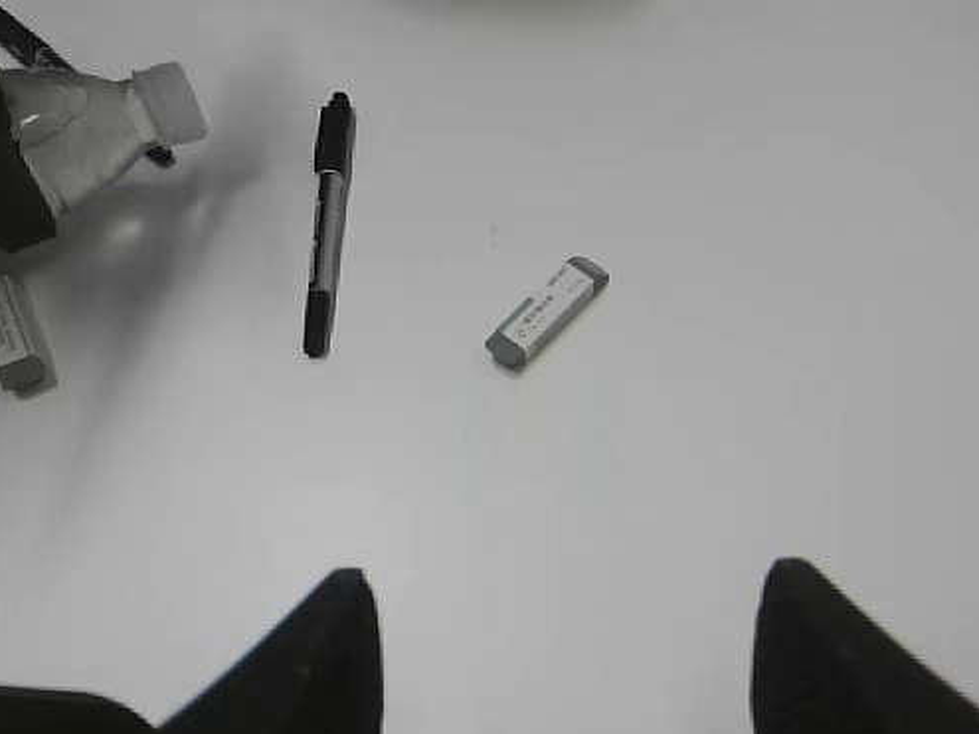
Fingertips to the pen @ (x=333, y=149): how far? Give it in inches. 14.2
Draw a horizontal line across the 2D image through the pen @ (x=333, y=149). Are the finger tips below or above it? below
